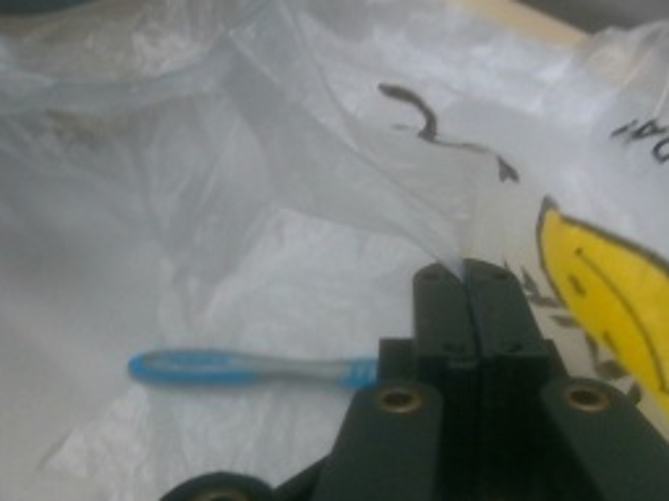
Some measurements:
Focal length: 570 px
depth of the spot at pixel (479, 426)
7.6 cm, roughly.
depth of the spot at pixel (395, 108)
33.3 cm, roughly.
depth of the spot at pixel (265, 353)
23.9 cm, roughly.
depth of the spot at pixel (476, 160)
31.0 cm, roughly.
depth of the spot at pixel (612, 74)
29.6 cm, roughly.
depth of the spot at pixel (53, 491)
20.4 cm, roughly.
